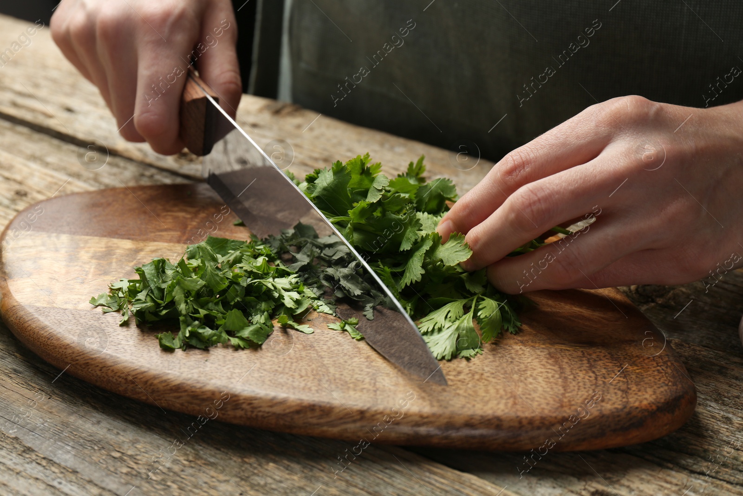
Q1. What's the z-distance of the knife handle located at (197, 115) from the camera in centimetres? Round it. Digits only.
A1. 41

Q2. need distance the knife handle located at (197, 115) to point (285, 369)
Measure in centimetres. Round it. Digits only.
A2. 17

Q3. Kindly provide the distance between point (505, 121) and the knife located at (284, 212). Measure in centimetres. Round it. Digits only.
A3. 22

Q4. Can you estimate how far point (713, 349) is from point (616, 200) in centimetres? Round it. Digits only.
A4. 9

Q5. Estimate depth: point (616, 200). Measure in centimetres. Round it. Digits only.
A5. 32

